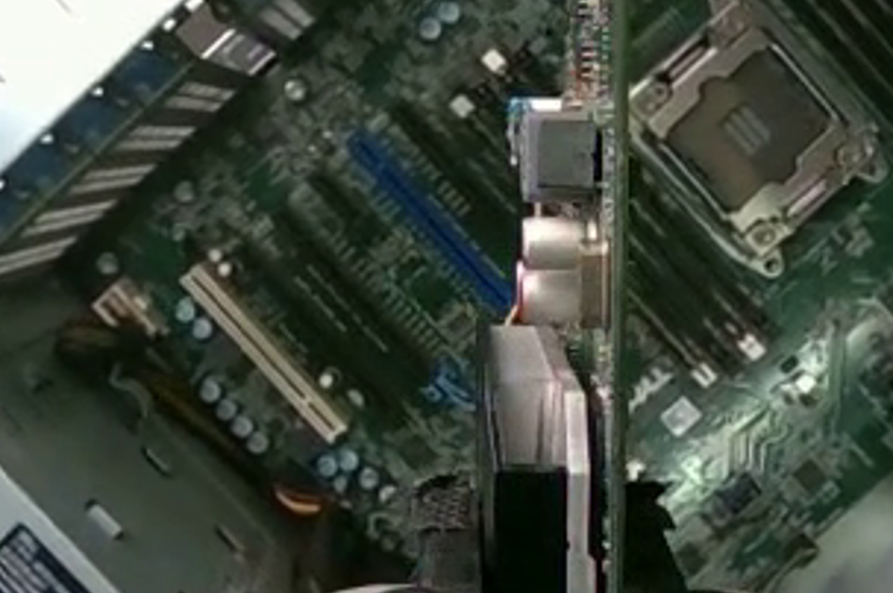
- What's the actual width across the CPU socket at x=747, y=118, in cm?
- 8.3 cm
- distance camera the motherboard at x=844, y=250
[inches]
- 18.1 in
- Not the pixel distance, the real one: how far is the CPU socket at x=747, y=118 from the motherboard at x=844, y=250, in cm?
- 6.6 cm
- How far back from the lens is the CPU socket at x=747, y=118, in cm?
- 45.4 cm
